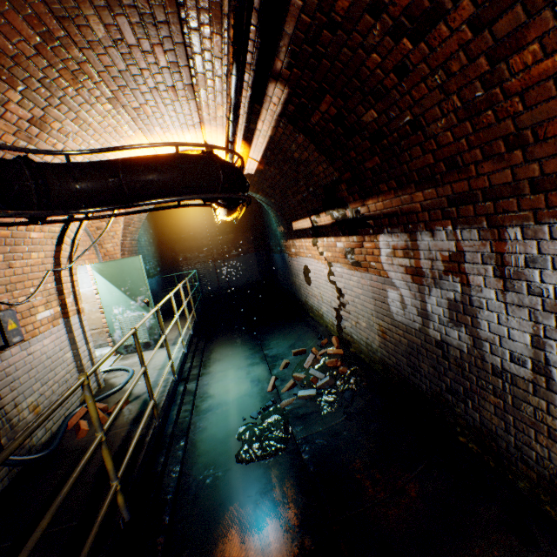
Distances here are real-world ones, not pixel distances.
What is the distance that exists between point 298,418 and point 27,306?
13.5 ft

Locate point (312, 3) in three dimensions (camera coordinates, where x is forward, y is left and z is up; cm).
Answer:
(185, -22, 183)

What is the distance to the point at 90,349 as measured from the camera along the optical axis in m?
4.68

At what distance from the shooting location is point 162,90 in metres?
2.94

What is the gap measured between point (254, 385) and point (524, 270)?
5.15m

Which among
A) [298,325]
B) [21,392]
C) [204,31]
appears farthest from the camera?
[298,325]

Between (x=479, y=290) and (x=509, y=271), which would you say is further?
(x=479, y=290)

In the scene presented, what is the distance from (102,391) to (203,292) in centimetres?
855

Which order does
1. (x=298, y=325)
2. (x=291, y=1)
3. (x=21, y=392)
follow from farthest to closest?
(x=298, y=325) > (x=21, y=392) > (x=291, y=1)

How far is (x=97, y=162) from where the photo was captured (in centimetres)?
261

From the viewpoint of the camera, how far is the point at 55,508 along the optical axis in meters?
1.63

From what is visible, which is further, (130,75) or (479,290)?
(130,75)

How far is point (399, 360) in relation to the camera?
364 centimetres

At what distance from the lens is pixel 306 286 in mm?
7418

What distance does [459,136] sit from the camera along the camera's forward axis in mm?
1892

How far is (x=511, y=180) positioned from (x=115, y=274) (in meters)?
6.56

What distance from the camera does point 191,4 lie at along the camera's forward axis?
82.0 inches

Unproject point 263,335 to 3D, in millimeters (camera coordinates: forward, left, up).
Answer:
(8422, 461, -1724)

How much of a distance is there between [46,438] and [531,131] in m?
5.57

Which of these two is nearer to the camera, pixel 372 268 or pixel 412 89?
pixel 412 89

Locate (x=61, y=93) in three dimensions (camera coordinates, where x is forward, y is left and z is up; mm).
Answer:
(2691, 2098, 1787)

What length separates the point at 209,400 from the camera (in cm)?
565

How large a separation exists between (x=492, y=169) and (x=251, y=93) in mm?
2570
